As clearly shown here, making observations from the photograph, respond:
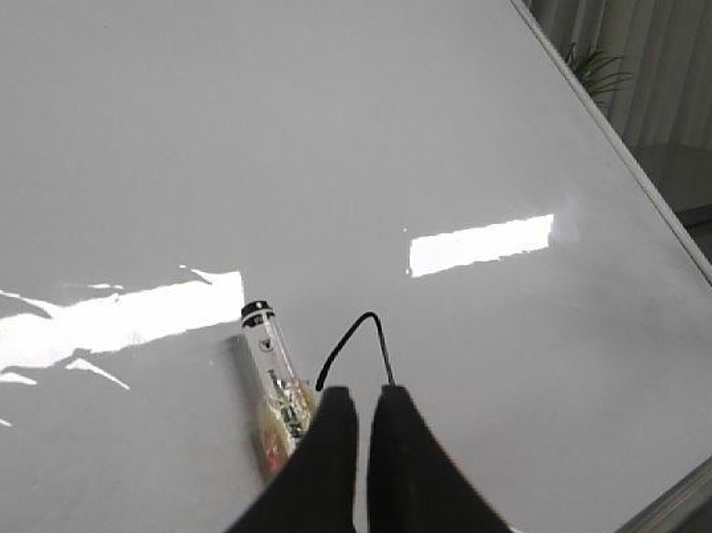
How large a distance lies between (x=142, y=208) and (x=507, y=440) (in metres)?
0.221

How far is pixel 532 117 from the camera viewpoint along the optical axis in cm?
54.1

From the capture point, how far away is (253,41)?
0.386 meters

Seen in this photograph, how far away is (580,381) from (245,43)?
28.7 cm

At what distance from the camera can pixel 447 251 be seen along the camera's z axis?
396 millimetres

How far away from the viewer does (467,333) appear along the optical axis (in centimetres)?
37.5

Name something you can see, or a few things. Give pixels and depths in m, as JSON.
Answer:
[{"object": "pen", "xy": [268, 362], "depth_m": 0.283}]

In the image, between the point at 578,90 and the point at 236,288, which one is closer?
the point at 236,288

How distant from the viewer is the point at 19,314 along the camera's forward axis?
255 millimetres

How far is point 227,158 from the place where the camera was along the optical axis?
339 millimetres

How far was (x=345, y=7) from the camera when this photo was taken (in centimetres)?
45.7

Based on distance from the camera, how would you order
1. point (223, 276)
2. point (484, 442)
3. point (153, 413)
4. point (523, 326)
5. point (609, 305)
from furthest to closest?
1. point (609, 305)
2. point (523, 326)
3. point (484, 442)
4. point (223, 276)
5. point (153, 413)

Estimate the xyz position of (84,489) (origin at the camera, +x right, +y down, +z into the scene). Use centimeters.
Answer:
(-9.7, 7.9, 23.9)

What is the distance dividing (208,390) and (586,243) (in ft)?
1.050

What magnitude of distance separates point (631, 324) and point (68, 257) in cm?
37.0

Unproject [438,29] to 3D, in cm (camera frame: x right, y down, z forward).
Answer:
(6.7, -19.2, 52.5)

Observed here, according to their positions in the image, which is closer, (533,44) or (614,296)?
(614,296)

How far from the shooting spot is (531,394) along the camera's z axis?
0.378 metres
